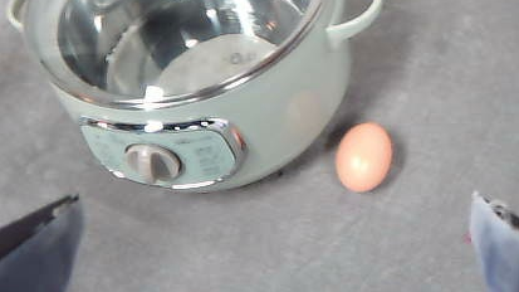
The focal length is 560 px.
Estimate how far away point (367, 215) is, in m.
0.442
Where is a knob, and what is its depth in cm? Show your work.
Location: (158, 165)
Edges: (128, 163), (180, 163)
Apparent size = 180 - 128 = 52 px
Real size ~ 3.7 cm
Distance from the camera = focal length * real size / apparent size = 560 * 3.7 / 52 = 39.8 cm
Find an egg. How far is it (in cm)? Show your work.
Location: (365, 147)
Edges: (364, 123), (364, 191)
Apparent size = 191 - 123 = 68 px
Real size ~ 5.4 cm
Distance from the camera = focal length * real size / apparent size = 560 * 5.4 / 68 = 44.5 cm
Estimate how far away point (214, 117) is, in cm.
38.2
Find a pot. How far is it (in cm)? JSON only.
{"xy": [186, 30], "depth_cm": 54.3}
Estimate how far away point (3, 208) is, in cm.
50.0
